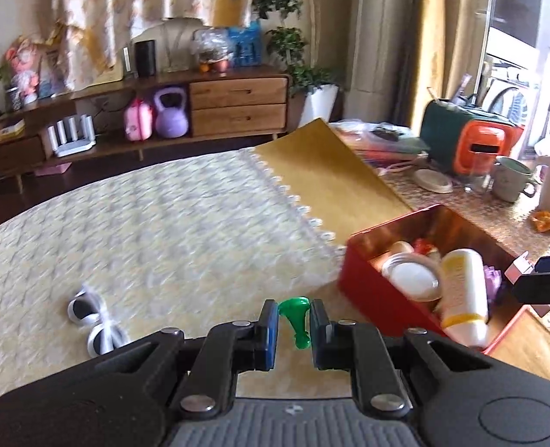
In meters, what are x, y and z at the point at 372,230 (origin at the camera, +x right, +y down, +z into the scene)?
(0.107, 0.008, 0.346)

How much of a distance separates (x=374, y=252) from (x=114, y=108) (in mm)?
1851

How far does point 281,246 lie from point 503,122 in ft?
1.797

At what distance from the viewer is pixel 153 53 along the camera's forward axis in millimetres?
1551

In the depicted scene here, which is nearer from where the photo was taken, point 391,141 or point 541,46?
point 391,141

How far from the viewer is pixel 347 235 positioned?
17.28 inches

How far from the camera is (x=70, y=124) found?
150.8 centimetres

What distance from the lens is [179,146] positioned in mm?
1695

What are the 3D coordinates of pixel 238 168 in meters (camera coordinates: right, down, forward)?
(-0.069, -0.102, 0.601)

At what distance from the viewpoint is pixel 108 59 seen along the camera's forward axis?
4.697ft

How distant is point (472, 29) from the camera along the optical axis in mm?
1242

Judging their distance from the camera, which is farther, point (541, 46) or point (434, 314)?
point (541, 46)

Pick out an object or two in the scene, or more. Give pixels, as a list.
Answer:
- small green funnel (295, 319)

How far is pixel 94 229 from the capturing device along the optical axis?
1.434 feet

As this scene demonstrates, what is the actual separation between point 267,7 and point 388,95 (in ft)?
2.744

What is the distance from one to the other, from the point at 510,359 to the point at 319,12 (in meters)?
1.858

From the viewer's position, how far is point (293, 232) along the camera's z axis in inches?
17.47

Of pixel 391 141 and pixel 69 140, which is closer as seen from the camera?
pixel 391 141
